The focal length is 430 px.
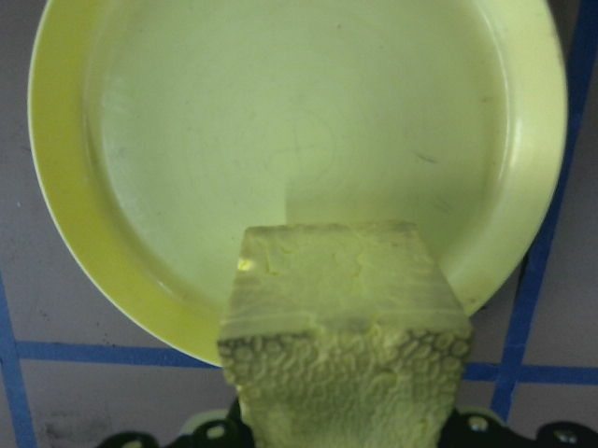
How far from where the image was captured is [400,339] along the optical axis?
0.334ft

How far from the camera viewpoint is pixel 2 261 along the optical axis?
0.189 metres

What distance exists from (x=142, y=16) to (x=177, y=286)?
0.105 metres

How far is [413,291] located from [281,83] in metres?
0.094

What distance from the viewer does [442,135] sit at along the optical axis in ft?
0.547

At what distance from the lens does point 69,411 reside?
0.216 metres

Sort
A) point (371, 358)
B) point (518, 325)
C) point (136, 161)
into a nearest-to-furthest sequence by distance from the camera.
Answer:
1. point (371, 358)
2. point (136, 161)
3. point (518, 325)

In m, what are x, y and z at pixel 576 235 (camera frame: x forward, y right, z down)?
(0.181, 0.115, 0.005)

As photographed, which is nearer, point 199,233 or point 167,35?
point 167,35

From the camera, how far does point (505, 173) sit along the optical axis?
16.3cm

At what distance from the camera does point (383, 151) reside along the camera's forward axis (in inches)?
6.66

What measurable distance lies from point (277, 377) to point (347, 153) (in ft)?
0.309

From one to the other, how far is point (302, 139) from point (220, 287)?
73mm

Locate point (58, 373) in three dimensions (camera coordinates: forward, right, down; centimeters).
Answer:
(20.8, -11.8, 7.3)

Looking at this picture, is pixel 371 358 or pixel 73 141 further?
pixel 73 141

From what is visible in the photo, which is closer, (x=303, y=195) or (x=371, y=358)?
(x=371, y=358)

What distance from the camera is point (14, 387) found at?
0.212m

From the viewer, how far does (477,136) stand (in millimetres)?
166

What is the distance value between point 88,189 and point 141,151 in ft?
0.083

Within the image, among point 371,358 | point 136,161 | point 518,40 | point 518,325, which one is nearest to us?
point 371,358

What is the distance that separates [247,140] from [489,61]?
0.095 metres

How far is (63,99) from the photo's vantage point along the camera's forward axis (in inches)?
6.12

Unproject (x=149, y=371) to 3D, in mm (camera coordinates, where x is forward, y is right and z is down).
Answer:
(207, -74, 71)
